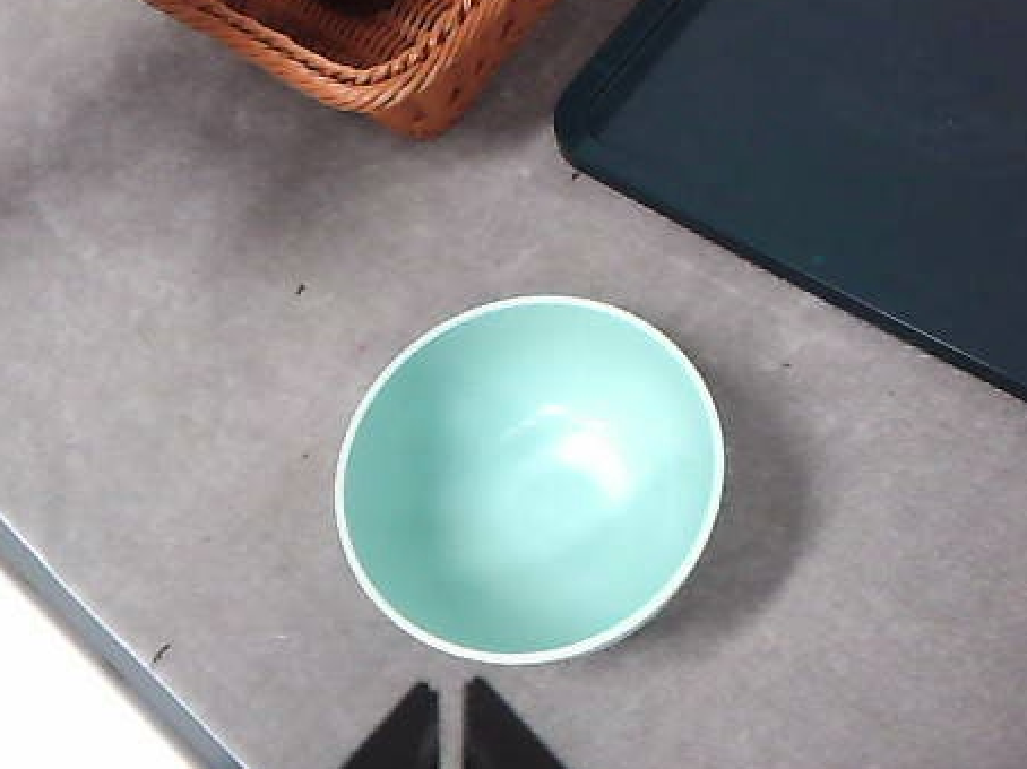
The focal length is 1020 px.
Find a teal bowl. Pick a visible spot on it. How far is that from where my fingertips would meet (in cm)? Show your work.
Where the fingertips would meet: pixel (453, 714), depth: about 12.3 cm
Teal bowl: pixel (530, 462), depth: about 36.5 cm
Forward = object depth - fingertip depth = 36.5 - 12.3 = 24.2 cm
Right of the fingertips: about 2.9 cm
Down from the fingertips: about -3.2 cm
Distance = sqrt(forward^2 + right^2 + down^2) = sqrt(24.2^2 + 2.9^2 + (-3.2)^2) = 24.6 cm
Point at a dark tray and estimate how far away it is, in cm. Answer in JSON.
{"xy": [903, 116], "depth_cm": 37.5}
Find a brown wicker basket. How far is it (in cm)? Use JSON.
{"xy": [410, 66], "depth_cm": 37.7}
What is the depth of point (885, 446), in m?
0.336
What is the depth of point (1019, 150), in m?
0.356
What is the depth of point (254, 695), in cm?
36.7
